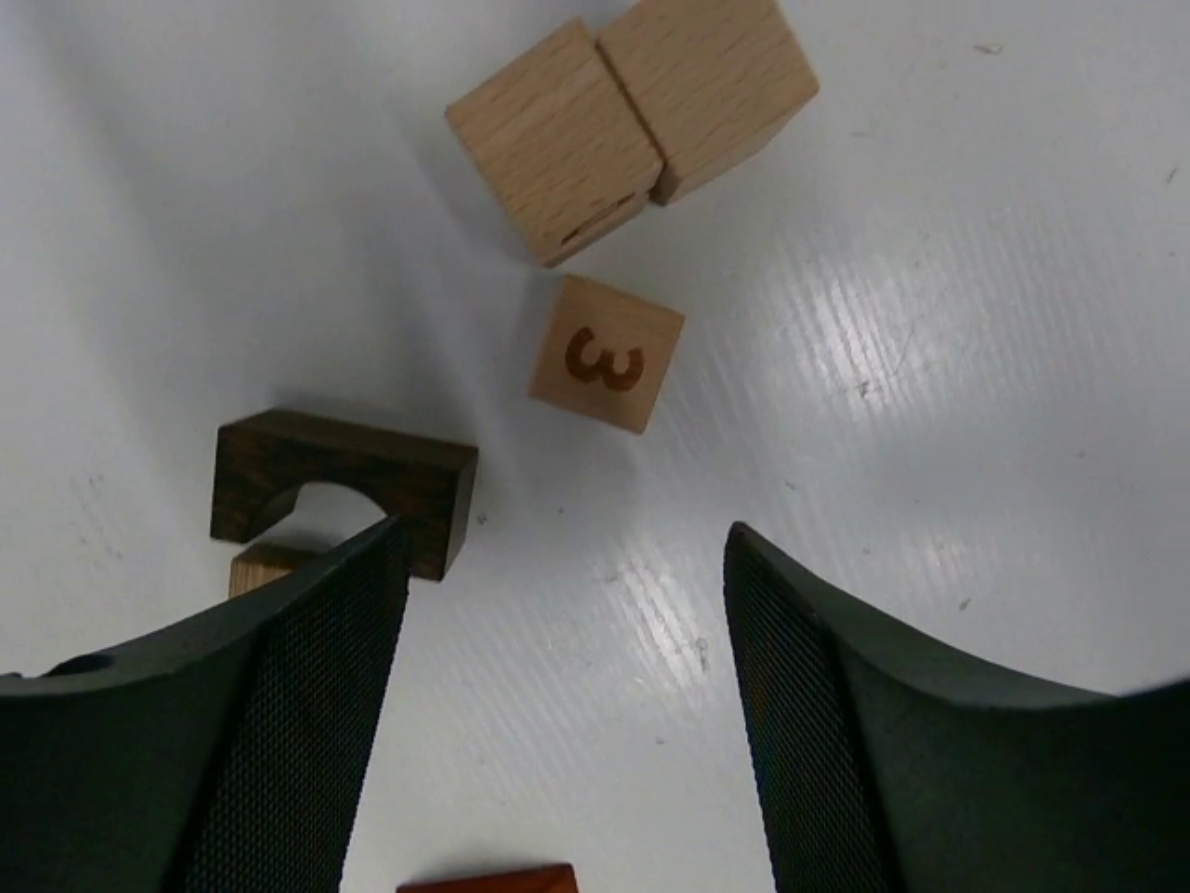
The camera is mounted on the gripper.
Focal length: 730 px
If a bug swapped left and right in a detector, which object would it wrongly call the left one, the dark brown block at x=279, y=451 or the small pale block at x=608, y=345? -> the small pale block
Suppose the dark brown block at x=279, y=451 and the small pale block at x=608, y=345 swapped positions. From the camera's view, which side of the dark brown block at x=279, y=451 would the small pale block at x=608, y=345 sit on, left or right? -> left
